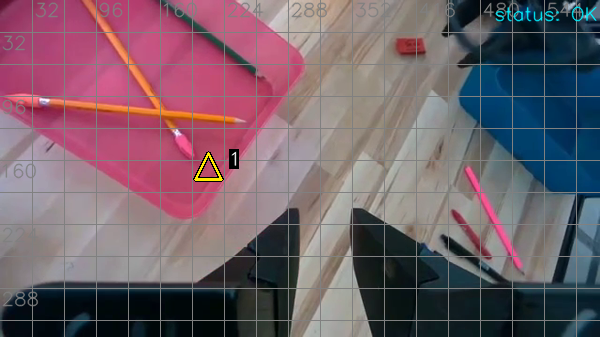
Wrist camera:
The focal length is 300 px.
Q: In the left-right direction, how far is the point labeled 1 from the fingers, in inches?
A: left 4.2 inches
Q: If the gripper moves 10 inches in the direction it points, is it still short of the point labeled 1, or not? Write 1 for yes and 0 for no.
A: 0
